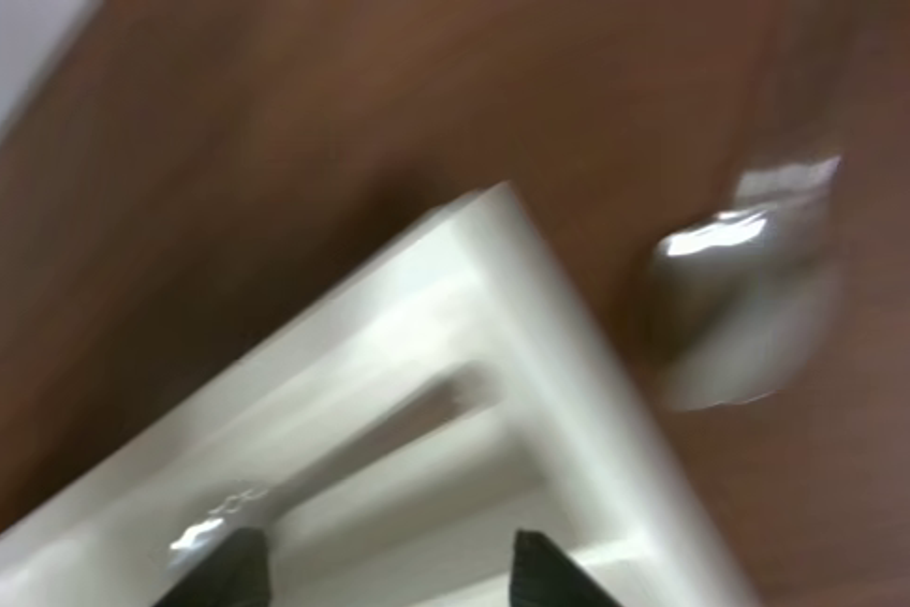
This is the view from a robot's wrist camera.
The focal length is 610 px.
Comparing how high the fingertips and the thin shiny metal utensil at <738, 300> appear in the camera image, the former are lower.
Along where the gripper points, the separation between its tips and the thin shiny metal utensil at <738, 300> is 11.9 centimetres.
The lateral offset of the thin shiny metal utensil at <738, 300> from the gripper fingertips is 12.0 centimetres right.
